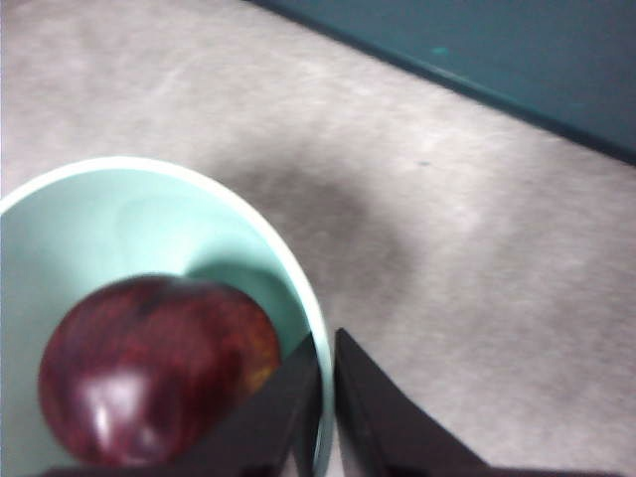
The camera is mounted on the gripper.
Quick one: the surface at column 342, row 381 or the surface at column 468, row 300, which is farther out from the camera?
surface at column 468, row 300
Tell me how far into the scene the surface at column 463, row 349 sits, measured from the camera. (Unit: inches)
5.9
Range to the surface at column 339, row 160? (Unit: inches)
6.6
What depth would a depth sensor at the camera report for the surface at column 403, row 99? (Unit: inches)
6.5
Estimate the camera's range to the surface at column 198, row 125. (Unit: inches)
7.2
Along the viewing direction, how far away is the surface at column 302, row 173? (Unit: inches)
6.7
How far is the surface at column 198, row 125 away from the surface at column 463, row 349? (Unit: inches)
5.2
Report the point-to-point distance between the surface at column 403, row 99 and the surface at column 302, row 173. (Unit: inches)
1.8
